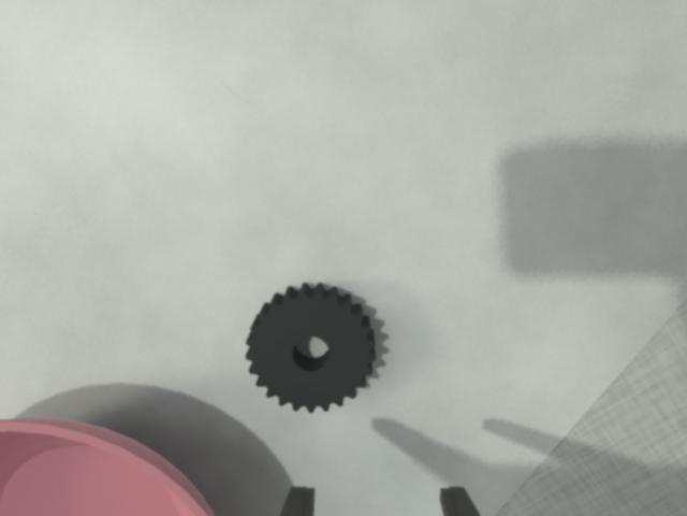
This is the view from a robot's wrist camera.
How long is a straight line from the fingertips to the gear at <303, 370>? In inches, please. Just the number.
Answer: 1.8
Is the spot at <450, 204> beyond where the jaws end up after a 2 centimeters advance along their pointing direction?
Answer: yes
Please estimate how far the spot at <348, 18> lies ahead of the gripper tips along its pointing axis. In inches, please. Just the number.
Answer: 2.1
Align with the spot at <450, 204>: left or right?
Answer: right
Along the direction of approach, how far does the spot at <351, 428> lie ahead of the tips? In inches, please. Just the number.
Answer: 1.8
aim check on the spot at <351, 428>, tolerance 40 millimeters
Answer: yes
